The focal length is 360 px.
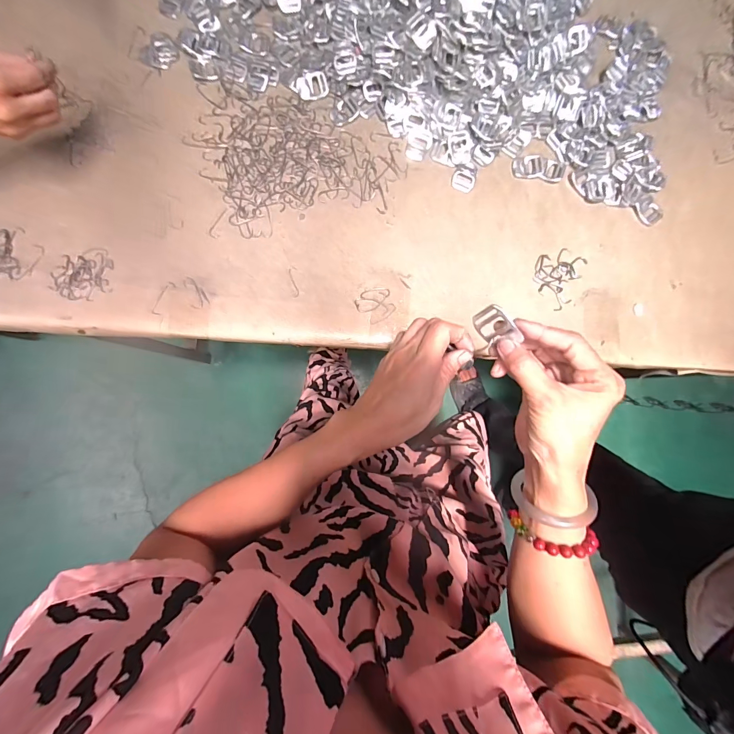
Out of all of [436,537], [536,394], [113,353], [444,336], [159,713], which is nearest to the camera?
[159,713]

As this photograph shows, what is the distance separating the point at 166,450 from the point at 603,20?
1.414 m

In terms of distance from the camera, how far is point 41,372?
1.194 metres

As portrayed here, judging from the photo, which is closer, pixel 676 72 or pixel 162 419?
pixel 676 72

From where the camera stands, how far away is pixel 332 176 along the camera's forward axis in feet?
1.512

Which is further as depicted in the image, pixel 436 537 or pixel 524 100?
pixel 524 100

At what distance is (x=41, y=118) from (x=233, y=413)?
0.917 m

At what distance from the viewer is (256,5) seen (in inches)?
18.51

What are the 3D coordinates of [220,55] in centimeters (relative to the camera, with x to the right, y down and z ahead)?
(-18.9, -40.2, 46.1)

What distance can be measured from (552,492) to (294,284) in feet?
1.153

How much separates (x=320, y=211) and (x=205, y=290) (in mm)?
176

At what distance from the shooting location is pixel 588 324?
0.460 m

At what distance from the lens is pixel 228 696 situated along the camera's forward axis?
0.155 m

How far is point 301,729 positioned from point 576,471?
0.754 ft

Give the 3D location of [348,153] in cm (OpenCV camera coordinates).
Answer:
(-2.4, -27.6, 46.3)

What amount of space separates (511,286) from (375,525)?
0.333 metres

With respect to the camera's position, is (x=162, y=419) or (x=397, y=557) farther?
(x=162, y=419)

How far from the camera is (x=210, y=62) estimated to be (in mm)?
461

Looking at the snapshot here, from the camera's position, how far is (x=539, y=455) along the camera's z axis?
269mm

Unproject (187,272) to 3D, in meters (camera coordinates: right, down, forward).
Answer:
(-0.222, -0.116, 0.441)

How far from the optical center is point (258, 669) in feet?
0.555

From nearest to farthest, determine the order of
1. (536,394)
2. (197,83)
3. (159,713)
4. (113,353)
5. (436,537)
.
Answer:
(159,713), (536,394), (436,537), (197,83), (113,353)

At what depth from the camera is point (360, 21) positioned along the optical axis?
0.449 m
